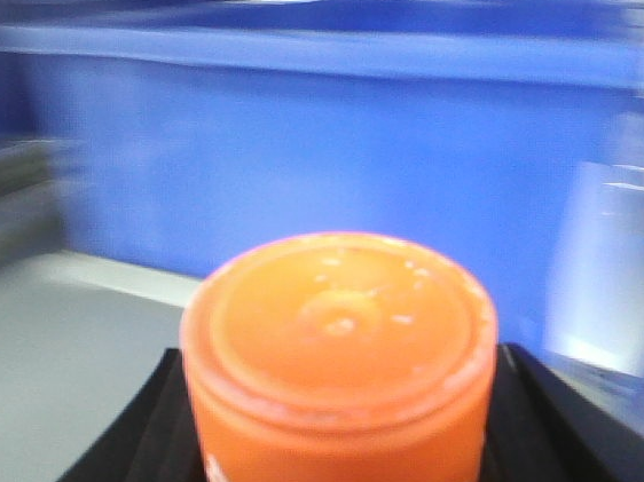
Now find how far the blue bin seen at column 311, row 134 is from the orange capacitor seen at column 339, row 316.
224mm
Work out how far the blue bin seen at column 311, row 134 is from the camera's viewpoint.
293mm
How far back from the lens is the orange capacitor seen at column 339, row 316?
80mm
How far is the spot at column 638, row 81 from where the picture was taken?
219mm
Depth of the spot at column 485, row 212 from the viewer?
275mm
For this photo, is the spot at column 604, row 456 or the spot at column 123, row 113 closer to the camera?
The spot at column 604, row 456
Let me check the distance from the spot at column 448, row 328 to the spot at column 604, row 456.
30mm
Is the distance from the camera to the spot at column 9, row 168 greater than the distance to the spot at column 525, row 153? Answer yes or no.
Yes
